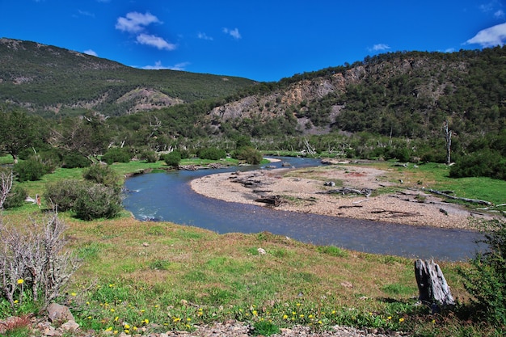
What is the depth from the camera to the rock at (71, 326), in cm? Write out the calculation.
Edge pixels: (61, 325), (79, 326)
Actual size across the line of sight ≈ 36.0 cm
Apparent size = sqrt((79 - 61)^2 + (326 - 325)^2) = 18 px
Focal length ≈ 300 px
Distance = focal length * actual size / apparent size = 300 * 36.0 / 18 = 600.0 cm
